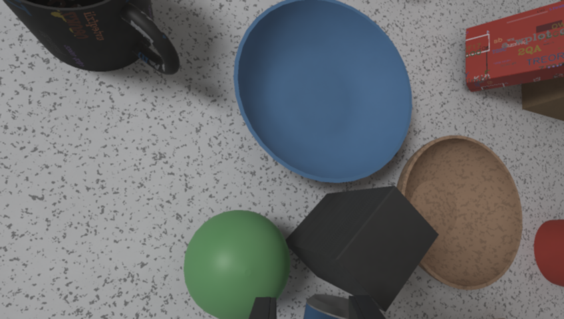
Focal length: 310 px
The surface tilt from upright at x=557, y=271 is 3 deg.
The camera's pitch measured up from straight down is 19 deg.
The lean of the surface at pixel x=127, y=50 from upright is 1 deg.
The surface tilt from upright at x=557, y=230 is 3 deg.
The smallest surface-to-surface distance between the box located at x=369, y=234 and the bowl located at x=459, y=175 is 18 millimetres.
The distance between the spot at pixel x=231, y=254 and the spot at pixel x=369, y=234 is 75 millimetres.
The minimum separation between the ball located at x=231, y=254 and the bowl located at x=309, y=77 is 37 millimetres.
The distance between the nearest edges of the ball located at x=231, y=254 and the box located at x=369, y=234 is 8 millimetres.
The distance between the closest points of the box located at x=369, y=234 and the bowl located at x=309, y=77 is 7 millimetres.
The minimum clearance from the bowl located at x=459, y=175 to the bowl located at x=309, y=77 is 13 millimetres.
